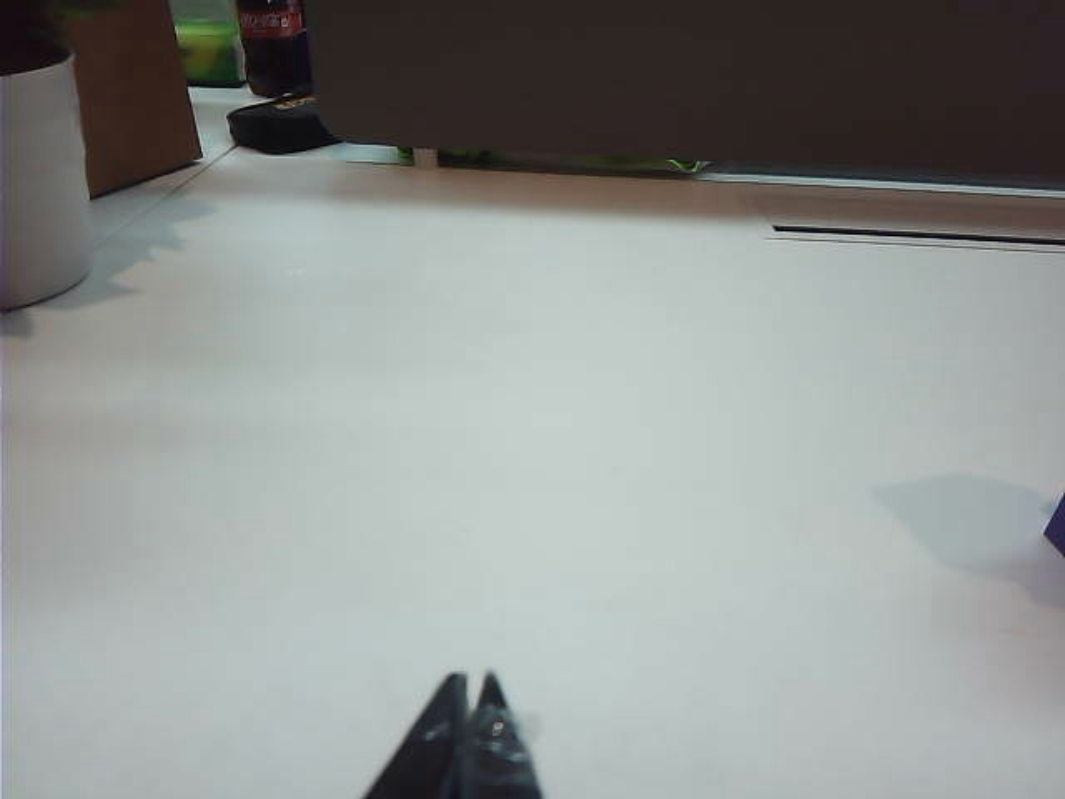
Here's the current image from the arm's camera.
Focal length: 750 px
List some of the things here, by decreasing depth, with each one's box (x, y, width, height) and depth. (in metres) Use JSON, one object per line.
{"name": "green plastic container", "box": [171, 0, 74, 87], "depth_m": 0.989}
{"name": "cola bottle", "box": [236, 0, 75, 97], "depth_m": 0.940}
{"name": "dark brown panel", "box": [308, 0, 757, 181], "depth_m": 0.692}
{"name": "brown cardboard box", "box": [68, 0, 133, 196], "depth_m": 0.656}
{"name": "white plant pot", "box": [0, 57, 90, 254], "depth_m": 0.455}

